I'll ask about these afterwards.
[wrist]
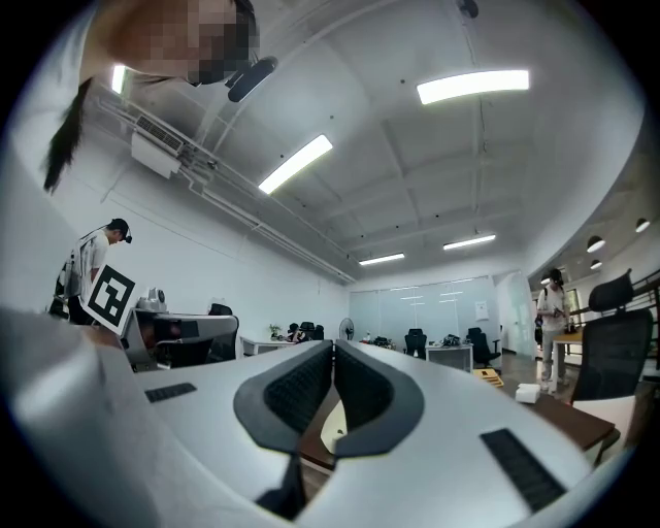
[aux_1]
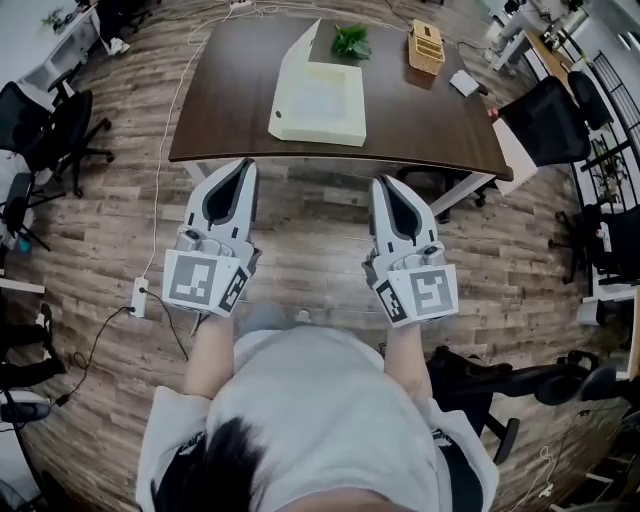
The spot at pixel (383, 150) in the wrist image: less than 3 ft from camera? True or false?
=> false
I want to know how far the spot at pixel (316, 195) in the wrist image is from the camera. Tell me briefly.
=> Approximately 10.8 ft.
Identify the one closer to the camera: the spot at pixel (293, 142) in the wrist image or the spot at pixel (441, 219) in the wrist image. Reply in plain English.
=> The spot at pixel (293, 142) in the wrist image, it seems.
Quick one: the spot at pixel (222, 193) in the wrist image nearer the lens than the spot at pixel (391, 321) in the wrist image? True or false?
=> true
